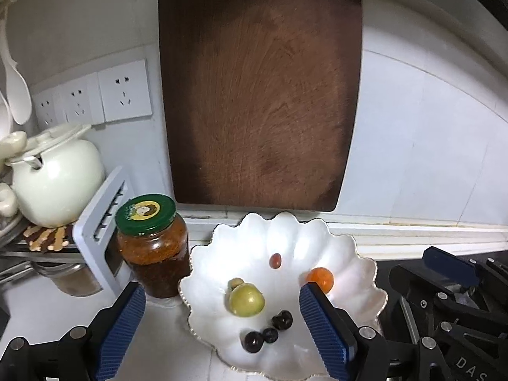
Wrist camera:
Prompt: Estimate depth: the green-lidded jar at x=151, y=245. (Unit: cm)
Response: The depth is 28.3 centimetres.

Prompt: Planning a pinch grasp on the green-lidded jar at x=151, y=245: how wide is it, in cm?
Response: Approximately 9.2 centimetres.

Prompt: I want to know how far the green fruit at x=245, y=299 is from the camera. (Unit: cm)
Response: I'd say 29.5 centimetres.

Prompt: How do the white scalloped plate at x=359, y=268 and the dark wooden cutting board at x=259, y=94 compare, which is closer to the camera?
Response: The dark wooden cutting board, I think.

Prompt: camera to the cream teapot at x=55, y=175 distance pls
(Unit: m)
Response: About 0.247 metres.

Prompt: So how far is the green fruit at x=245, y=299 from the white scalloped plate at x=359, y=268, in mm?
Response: That's roughly 186 millimetres.

